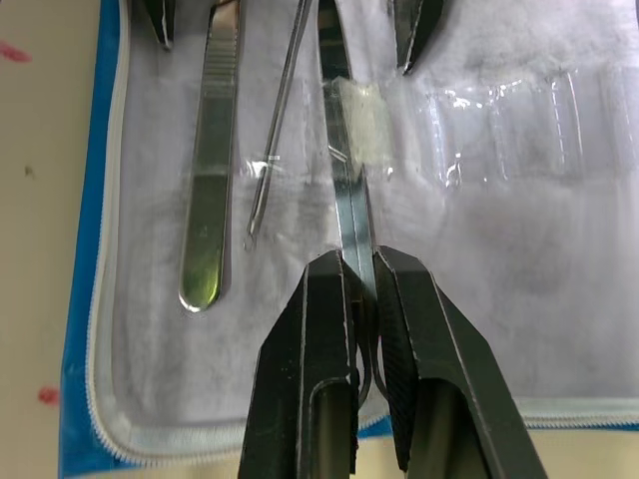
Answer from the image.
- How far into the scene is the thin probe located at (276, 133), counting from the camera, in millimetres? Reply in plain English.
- The thin probe located at (276, 133) lies at roughly 117 millimetres from the camera.
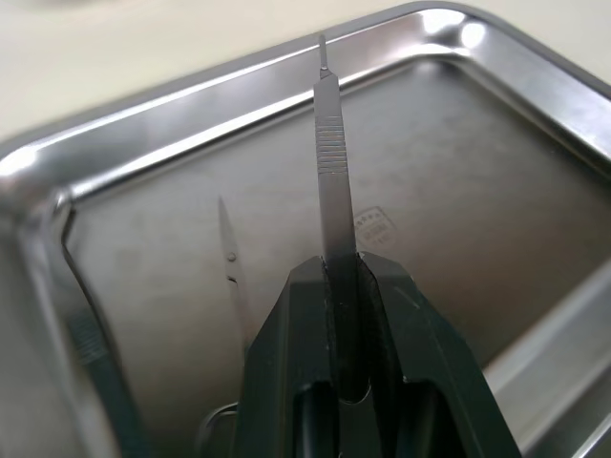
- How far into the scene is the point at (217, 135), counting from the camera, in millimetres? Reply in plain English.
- The point at (217, 135) lies at roughly 189 millimetres from the camera.
